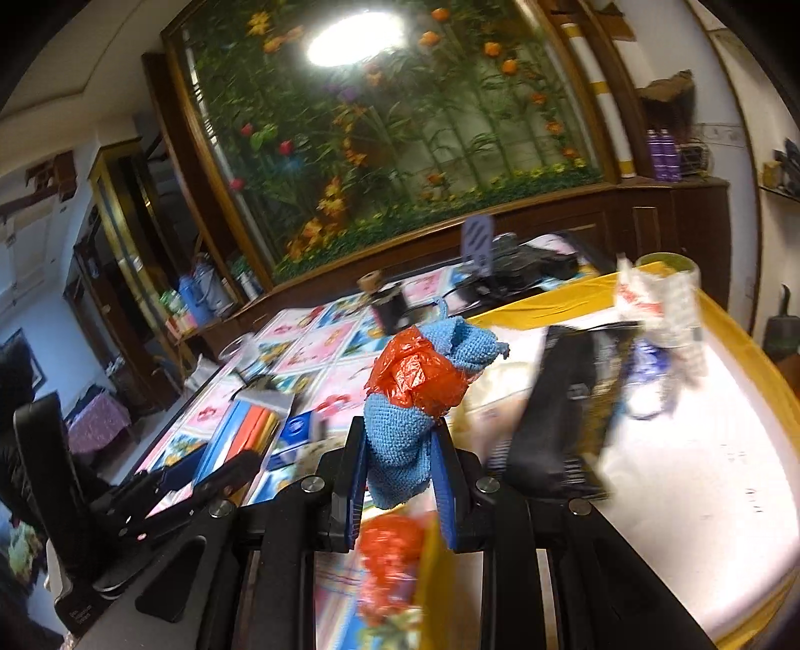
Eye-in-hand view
Question: In relation to the blue knitted cloth at (400, 449), is the black packet right or left in the image?
Answer: Right

Question: The black packet is fixed in place; which horizontal direction should the crumpled orange plastic bag at (417, 380) be shifted to reach it?
Answer: Right

Question: If the gripper fingers can only open to 1.1 centimetres, is the crumpled orange plastic bag at (417, 380) narrow enough to fit between them? Reply YES or NO.
Answer: NO

